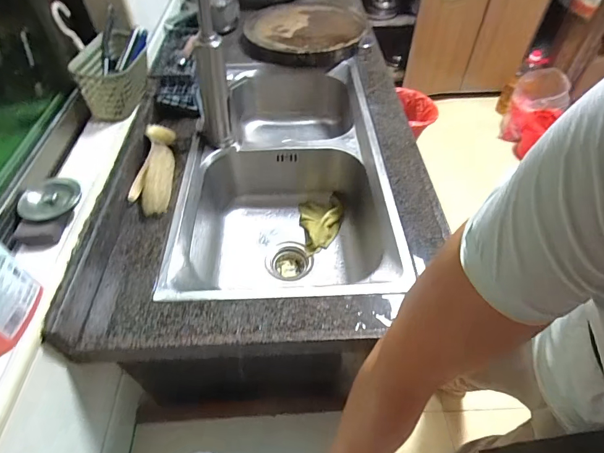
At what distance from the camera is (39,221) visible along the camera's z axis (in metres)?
0.519

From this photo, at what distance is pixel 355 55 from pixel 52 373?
3.194 feet

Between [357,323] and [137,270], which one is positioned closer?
[357,323]

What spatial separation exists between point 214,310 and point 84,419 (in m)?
0.239

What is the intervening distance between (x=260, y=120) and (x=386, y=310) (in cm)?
72.9

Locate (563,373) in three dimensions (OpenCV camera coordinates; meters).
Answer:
(0.304, 0.172, 0.435)

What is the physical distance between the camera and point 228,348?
0.509 metres

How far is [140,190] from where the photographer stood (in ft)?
2.229

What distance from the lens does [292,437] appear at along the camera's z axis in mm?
704

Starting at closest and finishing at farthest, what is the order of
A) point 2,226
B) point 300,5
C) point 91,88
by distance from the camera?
point 2,226, point 91,88, point 300,5

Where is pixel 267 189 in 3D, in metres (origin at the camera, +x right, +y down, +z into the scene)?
(-0.082, -0.087, 0.886)

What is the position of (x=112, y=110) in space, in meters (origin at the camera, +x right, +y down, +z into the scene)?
(-0.357, -0.218, 0.706)

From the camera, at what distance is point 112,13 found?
732 mm

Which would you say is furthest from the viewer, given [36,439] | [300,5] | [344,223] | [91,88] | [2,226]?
[300,5]

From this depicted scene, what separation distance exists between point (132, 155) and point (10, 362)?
41.4 centimetres

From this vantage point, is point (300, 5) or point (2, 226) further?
point (300, 5)

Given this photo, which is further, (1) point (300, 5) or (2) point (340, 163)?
(1) point (300, 5)

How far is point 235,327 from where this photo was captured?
52.0 centimetres

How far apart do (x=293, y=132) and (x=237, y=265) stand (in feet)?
1.563

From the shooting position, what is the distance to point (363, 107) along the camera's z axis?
2.811ft

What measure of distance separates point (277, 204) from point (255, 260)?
0.153 m

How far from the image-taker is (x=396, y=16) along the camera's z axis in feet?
6.446

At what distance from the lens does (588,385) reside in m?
0.379
